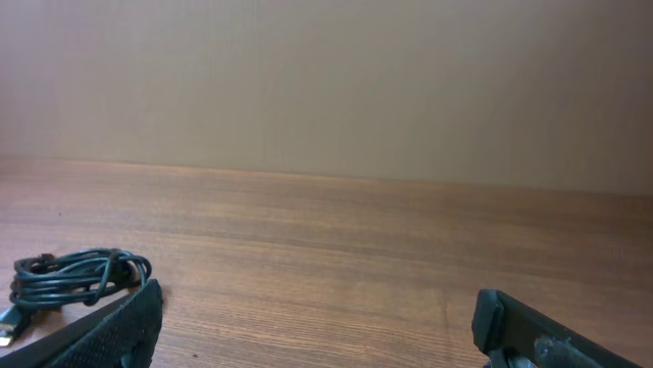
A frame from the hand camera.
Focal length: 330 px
* **fingertip-to-small plug displacement:** Left: 12 inches, down: 7 inches, forward: 6 inches.
